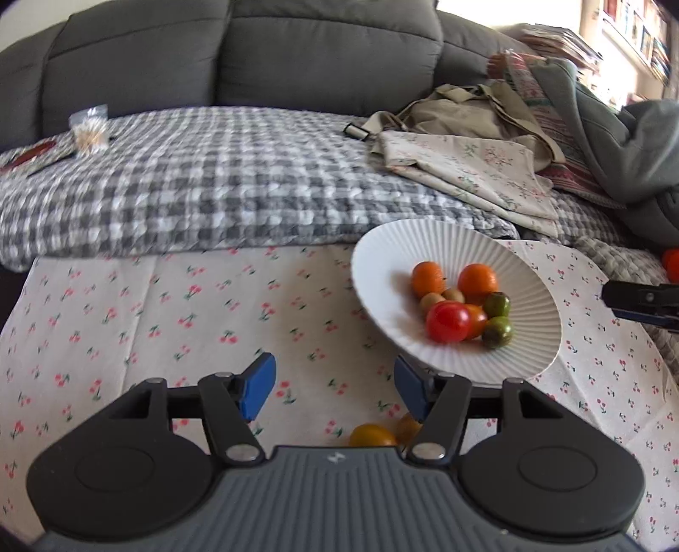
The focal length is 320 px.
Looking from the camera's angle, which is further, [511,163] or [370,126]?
[370,126]

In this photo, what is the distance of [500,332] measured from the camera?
0.780 feet

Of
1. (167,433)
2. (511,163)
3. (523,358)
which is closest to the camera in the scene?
(167,433)

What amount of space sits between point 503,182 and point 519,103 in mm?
296

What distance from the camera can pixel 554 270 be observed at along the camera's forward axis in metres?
0.372

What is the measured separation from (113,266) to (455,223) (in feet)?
1.369

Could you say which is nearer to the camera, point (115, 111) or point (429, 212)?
point (429, 212)

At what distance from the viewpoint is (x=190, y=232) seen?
0.311m

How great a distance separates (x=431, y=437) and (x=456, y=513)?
0.024 m

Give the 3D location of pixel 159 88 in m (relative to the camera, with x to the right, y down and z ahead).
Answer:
(-0.442, -0.498, 0.592)

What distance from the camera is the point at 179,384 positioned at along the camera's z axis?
210 mm

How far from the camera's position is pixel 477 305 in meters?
0.284

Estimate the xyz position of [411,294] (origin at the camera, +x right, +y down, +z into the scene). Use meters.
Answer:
(0.073, 0.008, 0.296)

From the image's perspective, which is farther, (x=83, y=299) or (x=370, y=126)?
(x=370, y=126)

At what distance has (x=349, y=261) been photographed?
33.9 cm

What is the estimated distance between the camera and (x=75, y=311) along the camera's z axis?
236 mm

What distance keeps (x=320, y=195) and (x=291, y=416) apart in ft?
0.812

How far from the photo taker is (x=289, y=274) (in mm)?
312

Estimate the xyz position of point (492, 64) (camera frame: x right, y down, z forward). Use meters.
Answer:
(0.463, -0.650, 0.672)

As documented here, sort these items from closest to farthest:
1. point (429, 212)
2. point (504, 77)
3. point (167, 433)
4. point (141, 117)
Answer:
point (167, 433)
point (429, 212)
point (141, 117)
point (504, 77)

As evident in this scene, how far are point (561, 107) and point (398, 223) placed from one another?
57.7 cm

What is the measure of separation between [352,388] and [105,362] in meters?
0.205

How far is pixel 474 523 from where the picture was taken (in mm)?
39
